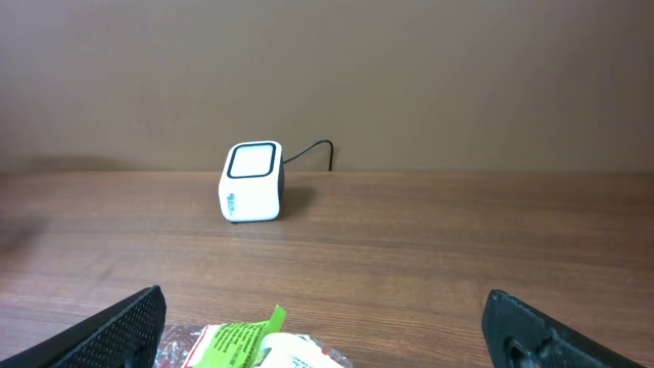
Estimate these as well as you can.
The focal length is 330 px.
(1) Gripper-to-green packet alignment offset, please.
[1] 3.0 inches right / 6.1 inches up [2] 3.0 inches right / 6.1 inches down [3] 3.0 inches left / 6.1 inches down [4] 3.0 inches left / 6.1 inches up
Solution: 3
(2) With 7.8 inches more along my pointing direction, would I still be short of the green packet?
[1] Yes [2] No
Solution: 2
